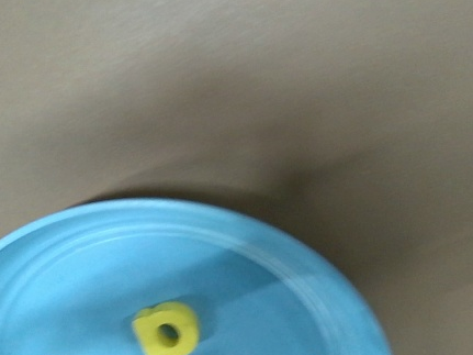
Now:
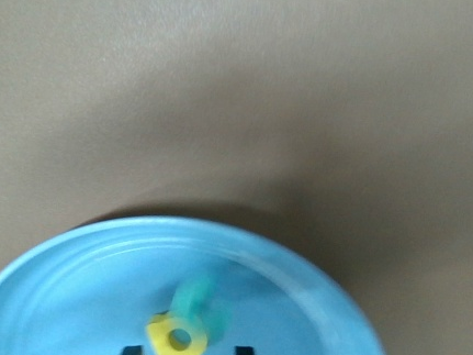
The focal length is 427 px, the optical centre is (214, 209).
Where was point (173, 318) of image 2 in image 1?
[162, 312]
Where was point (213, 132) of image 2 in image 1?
[205, 109]
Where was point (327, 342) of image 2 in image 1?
[328, 335]
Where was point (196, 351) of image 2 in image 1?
[187, 347]
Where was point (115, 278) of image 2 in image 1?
[99, 270]
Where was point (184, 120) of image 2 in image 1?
[174, 96]
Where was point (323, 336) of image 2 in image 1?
[323, 329]
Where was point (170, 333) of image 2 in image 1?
[159, 328]
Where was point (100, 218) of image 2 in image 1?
[81, 202]
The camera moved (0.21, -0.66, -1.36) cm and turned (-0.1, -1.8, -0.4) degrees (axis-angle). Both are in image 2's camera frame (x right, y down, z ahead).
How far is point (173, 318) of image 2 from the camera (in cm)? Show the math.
Match in image 1: (162, 312)
Lens distortion: small
Corrected for the turn = (162, 312) rotated by (0.1, 1.8, 0.4) degrees = (175, 311)
Parallax in y = 311 - 318 = -7 px, too small to triangulate
Depth by eye ≈ 18.1 cm
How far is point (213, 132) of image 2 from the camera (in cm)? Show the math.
Match in image 1: (205, 109)
Lens distortion: small
Corrected for the turn = (205, 109) rotated by (0.1, 1.8, 0.4) degrees = (219, 108)
Parallax in y = 108 - 132 = -24 px
Pixels from centre = 108 - 209 = -101 px
Depth = (focal length · move down - pixels from centre · move ahead) / parallax = (427 · (-0.66) - (-101) · (-1.36)) / (-24) = (-281.82 - 137.36) / (-24) = -419.18 / (-24) = 17.5 cm
